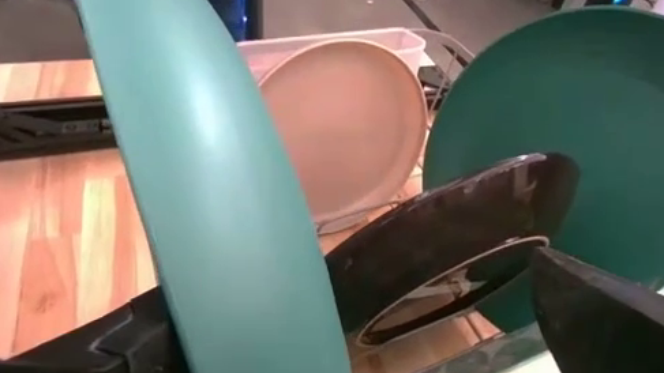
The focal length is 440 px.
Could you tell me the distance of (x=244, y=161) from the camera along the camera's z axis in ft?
0.262

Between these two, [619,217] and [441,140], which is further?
[441,140]

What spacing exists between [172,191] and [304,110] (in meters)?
0.309

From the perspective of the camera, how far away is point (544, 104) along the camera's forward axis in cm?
32.7

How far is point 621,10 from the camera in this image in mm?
269

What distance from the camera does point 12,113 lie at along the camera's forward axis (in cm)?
46.0

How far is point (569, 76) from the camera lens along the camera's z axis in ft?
1.018

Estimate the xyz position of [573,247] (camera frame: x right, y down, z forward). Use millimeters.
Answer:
(178, 45, 314)

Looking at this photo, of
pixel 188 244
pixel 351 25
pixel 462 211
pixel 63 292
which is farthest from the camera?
pixel 351 25

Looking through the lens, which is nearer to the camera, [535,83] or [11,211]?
[535,83]

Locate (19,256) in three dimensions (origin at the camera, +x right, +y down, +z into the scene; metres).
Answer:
(-0.265, 0.060, 0.394)

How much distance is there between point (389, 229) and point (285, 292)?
0.440 feet

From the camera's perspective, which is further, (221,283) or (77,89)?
(77,89)

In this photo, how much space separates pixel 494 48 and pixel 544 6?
3368mm

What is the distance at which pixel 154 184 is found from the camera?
72mm

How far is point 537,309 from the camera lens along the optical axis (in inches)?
3.94

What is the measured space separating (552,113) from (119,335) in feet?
1.094

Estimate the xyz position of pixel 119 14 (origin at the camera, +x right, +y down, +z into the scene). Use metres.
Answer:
(-0.036, -0.030, 0.079)

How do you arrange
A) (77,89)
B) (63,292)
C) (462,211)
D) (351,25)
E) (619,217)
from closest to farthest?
(462,211)
(619,217)
(63,292)
(77,89)
(351,25)

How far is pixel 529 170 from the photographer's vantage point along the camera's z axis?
8.76 inches

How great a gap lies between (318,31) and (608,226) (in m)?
2.356

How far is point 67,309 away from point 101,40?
356 mm

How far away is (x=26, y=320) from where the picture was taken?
355 millimetres
